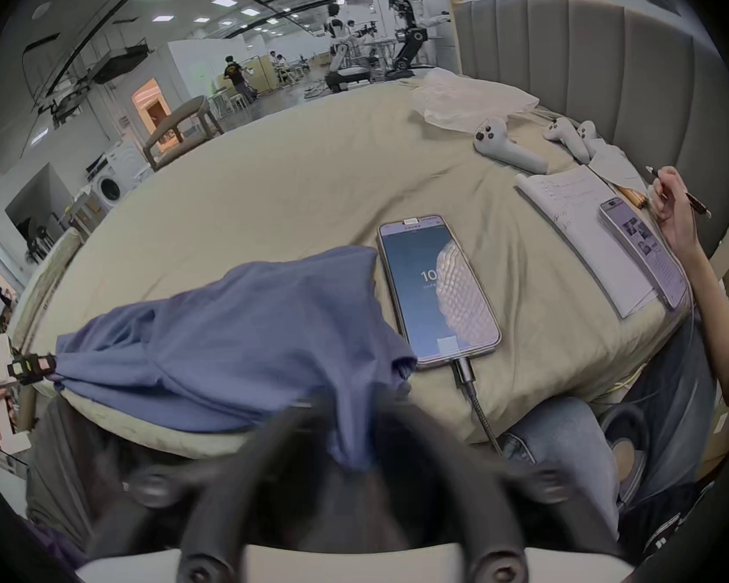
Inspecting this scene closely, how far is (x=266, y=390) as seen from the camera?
137 mm

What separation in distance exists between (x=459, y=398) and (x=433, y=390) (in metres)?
0.019

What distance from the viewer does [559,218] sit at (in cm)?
21.7

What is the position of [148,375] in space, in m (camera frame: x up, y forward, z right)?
(-0.074, 0.147, -0.179)

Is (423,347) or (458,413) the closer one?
(458,413)

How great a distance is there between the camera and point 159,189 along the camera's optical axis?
60.6 cm

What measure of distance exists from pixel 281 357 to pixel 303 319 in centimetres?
3.0

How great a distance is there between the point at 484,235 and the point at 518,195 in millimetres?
98

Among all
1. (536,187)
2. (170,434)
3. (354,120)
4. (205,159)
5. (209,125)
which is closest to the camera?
(170,434)

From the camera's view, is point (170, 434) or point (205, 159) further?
point (205, 159)

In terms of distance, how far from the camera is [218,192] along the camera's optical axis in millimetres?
418

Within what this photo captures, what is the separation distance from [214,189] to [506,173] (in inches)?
21.61

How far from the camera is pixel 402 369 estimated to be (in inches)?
6.34

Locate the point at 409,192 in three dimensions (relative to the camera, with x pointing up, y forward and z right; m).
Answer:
(0.123, 0.290, 0.058)

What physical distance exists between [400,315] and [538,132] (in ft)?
1.656

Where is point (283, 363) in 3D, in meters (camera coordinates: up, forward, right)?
(-0.045, 0.143, -0.050)

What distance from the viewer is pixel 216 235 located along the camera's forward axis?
32.2 centimetres

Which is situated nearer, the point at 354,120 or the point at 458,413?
the point at 458,413

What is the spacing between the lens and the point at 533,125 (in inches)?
14.75

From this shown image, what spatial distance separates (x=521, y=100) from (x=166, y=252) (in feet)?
2.485

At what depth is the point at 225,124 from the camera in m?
3.998

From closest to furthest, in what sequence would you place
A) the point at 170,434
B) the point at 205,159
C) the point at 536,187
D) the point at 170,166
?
1. the point at 170,434
2. the point at 536,187
3. the point at 205,159
4. the point at 170,166

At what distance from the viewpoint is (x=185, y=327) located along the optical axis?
0.178m
